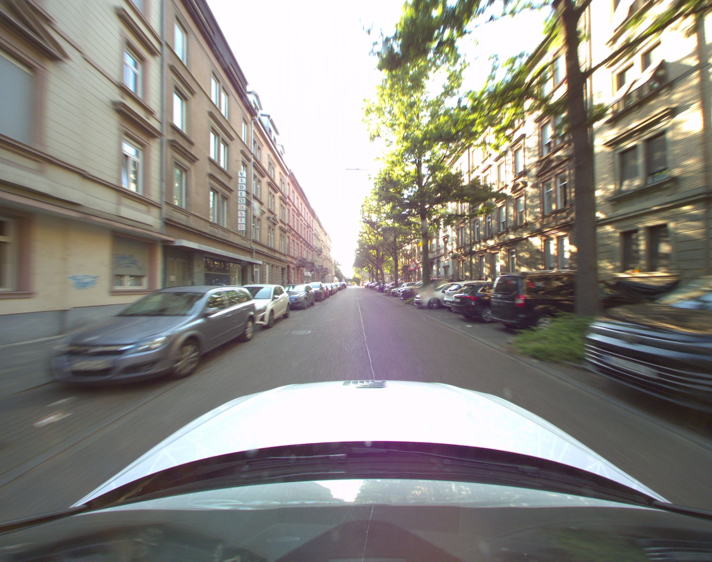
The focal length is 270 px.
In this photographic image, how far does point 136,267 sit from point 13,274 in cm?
362

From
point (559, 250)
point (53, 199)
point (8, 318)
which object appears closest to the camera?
point (8, 318)

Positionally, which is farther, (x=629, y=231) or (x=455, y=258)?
(x=455, y=258)

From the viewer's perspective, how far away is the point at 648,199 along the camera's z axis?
10.5m

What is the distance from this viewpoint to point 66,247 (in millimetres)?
7627

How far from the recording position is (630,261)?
1138 cm

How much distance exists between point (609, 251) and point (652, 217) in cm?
210

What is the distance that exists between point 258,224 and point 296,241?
48.7 ft

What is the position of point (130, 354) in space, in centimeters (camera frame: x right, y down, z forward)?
(-321, 104, 372)

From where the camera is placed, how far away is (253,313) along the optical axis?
7.38 meters

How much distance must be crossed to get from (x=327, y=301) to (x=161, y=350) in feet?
56.5

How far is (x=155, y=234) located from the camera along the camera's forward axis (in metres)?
10.1

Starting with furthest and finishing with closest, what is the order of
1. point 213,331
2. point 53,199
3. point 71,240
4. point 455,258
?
1. point 455,258
2. point 71,240
3. point 53,199
4. point 213,331

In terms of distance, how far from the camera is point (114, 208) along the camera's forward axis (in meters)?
9.04

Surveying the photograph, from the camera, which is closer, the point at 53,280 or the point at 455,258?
the point at 53,280

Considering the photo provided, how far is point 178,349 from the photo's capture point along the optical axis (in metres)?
4.17

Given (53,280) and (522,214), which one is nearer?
(53,280)

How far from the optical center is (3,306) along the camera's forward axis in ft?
20.6

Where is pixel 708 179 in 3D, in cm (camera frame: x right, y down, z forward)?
(1151, -327, 883)

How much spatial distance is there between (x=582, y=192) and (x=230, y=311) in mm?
7896

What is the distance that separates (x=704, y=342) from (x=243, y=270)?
21.5 metres

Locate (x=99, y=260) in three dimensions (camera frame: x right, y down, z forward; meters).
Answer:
(-8.36, -0.58, 8.52)

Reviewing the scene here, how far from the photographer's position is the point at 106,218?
344 inches
